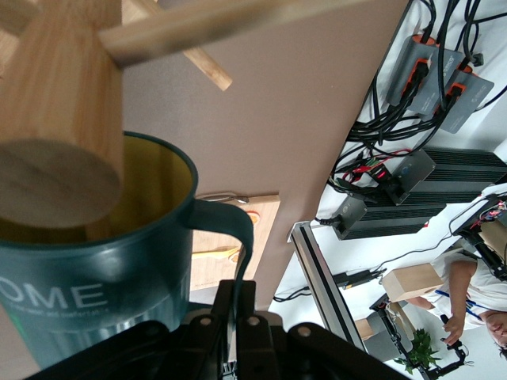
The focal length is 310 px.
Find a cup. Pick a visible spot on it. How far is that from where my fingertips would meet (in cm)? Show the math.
Where the fingertips would meet: pixel (236, 309), depth ≈ 16.4 cm
Cup: pixel (73, 290), depth ≈ 9.2 cm
Ahead = object depth - fingertip depth = 9.2 - 16.4 = -7.2 cm
Right of the fingertips ≈ -4.5 cm
Down from the fingertips ≈ -3.3 cm
Distance = √(ahead² + right² + down²) = √((-7.2)² + (-4.5)² + (-3.3)²) = 9.1 cm
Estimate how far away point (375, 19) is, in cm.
36.0
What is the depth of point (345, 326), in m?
0.542
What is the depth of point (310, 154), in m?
0.517
